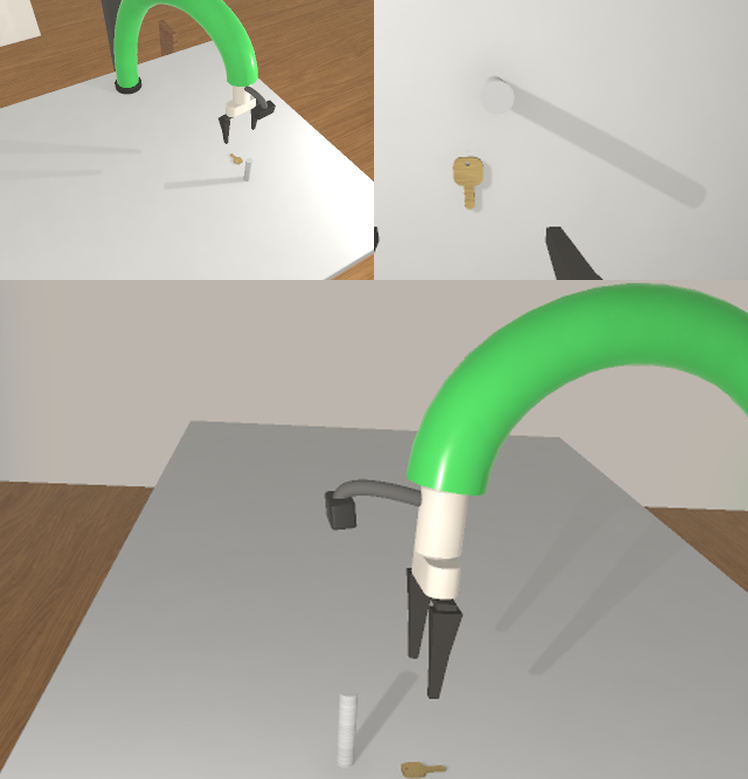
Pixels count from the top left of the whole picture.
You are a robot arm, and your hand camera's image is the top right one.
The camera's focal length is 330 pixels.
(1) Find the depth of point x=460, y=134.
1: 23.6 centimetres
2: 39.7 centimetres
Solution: 1
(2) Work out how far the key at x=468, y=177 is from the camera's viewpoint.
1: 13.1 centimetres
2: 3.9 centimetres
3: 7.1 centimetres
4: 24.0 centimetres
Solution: 4
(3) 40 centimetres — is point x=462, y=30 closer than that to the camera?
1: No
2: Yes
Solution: 2
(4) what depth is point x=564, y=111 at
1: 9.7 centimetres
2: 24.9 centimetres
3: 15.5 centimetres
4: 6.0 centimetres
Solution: 2
